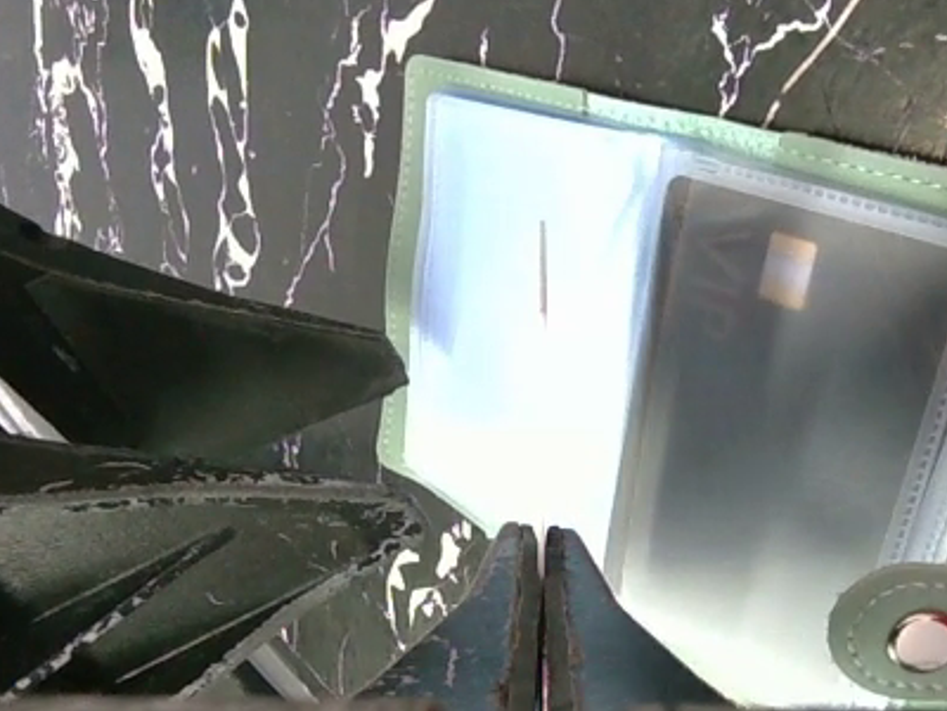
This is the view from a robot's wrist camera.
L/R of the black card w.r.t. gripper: right
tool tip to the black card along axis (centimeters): 3.6
